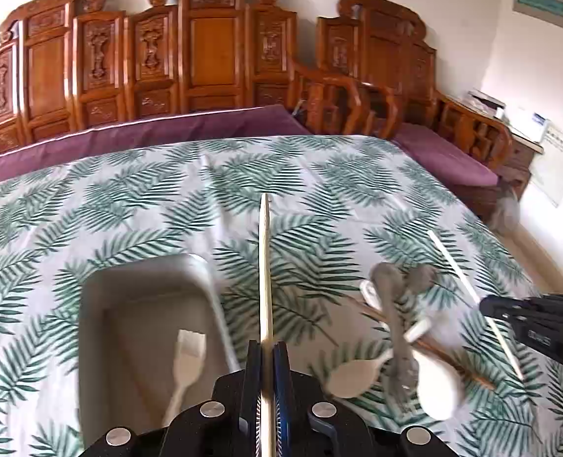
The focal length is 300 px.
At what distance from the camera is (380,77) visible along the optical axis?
1.311m

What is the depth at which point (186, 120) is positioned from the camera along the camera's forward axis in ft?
3.414

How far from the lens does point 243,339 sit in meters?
0.268

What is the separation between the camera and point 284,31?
111.2cm

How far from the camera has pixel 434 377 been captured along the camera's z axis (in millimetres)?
232

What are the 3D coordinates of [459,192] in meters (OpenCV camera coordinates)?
(0.677, -0.160, 1.012)

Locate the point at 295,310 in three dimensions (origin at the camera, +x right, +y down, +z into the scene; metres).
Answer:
(0.015, 0.084, 0.303)

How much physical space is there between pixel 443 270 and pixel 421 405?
21.2 centimetres

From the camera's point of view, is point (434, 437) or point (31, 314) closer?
point (434, 437)

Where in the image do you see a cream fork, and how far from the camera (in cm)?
[187, 369], 22.7 cm

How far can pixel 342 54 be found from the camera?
1.224m

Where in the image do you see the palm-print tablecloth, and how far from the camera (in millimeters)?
(22, 246), 326 millimeters

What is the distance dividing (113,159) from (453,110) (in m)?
1.508

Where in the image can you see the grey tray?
(96, 334)

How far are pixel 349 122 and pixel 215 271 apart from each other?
0.655 meters

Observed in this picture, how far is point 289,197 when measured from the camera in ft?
1.550

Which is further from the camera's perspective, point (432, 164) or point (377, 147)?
point (432, 164)

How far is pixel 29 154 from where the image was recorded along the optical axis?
0.831 meters

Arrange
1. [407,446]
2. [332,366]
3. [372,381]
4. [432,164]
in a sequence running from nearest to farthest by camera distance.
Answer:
1. [407,446]
2. [372,381]
3. [332,366]
4. [432,164]

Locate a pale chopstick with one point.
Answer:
(266, 275)

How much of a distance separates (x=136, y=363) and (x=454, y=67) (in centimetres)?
203.8
